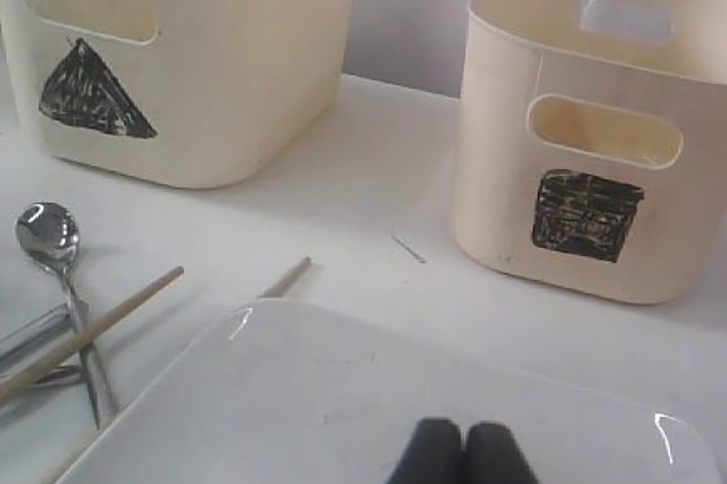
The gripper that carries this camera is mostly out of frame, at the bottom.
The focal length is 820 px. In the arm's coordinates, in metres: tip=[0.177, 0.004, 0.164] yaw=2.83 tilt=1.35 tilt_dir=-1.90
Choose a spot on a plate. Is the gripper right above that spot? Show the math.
Plate: pixel (267, 444)
Where the gripper would land: below the picture
Offset right in the picture ≈ -0.061 m
Offset up in the picture ≈ 0.163 m
Picture right, in the arm's axes = (cos(yaw), sin(yaw)) = (cos(2.83), sin(2.83)) = (-0.952, 0.307)
Picture up, in the arm's axes = (-sin(yaw), cos(yaw)) = (-0.307, -0.952)
Move = offset right · picture right + offset up · picture up = -0.061 · (-0.952, 0.307) + 0.163 · (-0.307, -0.952) = (0.008, -0.174) m
New position = tip + move = (0.177, 0.004) + (0.008, -0.174) = (0.185, -0.170) m
Length of the move = √(0.008² + (-0.174)²) = 0.174 m
Lined up (within 0.02 m)? 0.174 ≥ 0.02, so no
